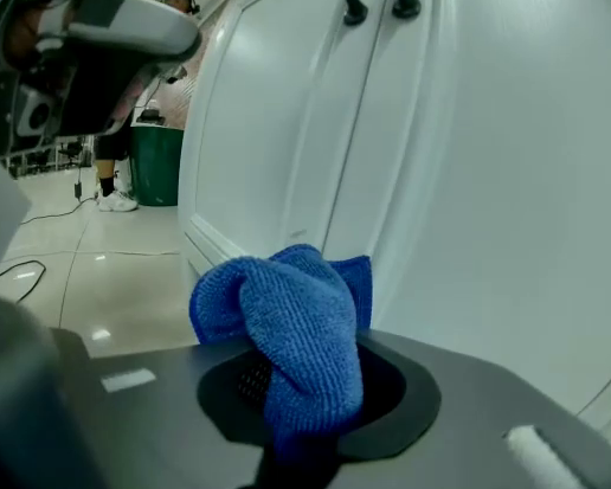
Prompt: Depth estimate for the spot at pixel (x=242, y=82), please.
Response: 15.5 centimeters

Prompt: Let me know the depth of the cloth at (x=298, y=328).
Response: 5.9 centimeters

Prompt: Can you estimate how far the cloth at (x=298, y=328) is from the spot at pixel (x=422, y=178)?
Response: 8.6 centimeters

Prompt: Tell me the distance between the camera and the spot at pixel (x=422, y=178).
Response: 7.3 centimeters

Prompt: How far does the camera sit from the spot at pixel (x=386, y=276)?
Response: 9.2 centimeters

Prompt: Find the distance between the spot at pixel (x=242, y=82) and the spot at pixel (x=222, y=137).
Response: 7.0 centimeters

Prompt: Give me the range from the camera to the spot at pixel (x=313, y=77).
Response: 10.1 centimeters

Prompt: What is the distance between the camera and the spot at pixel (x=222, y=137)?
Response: 18.9 centimeters

